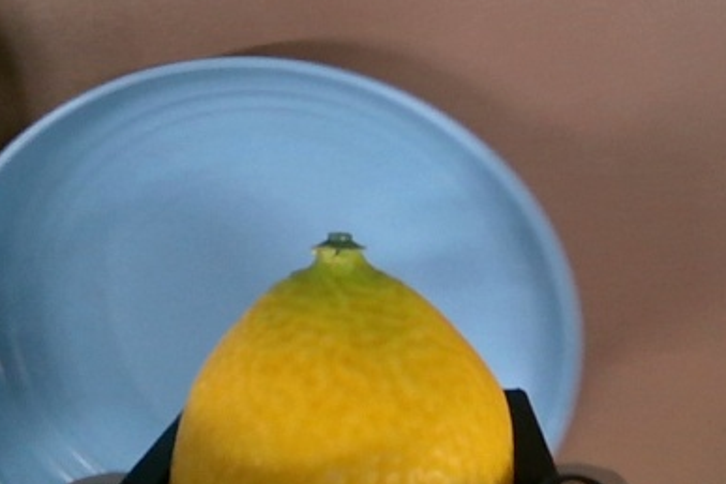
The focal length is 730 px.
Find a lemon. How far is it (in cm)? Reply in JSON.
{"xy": [346, 449], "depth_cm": 10.5}
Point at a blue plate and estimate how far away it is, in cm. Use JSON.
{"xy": [149, 207], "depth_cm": 22.5}
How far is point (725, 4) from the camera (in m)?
0.222
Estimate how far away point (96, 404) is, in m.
0.242
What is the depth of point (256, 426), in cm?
10.9
